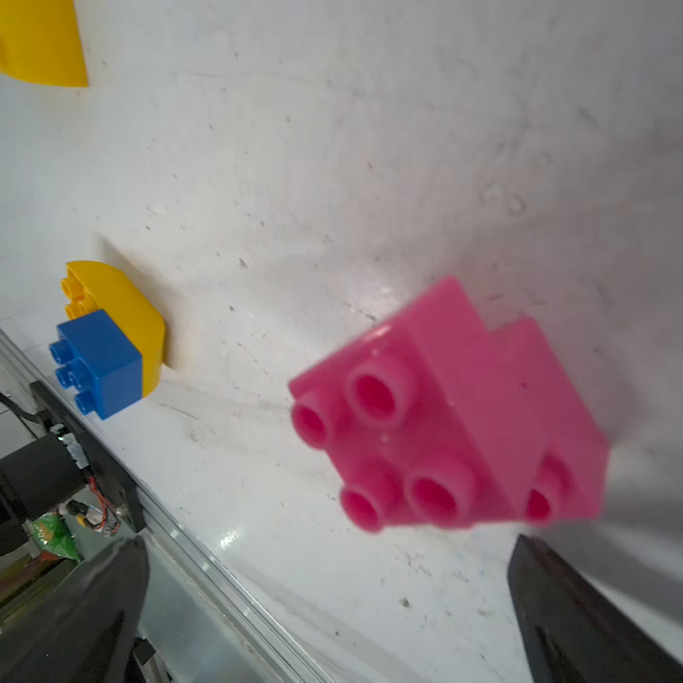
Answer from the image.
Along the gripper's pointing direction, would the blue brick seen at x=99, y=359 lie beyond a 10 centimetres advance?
No.

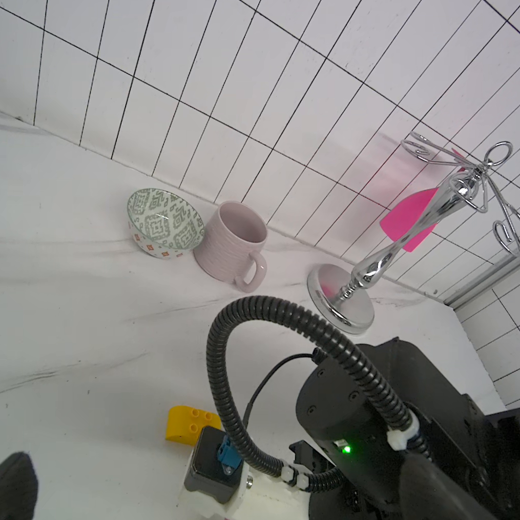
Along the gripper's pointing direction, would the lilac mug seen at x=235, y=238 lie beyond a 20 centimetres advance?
Yes.

